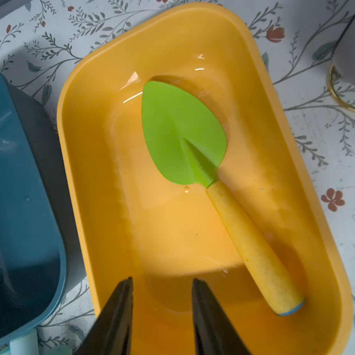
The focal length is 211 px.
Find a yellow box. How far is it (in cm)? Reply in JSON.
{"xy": [94, 189], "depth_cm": 19.3}
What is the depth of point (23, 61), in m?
0.29
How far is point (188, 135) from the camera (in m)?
0.20
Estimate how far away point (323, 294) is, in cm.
13.3
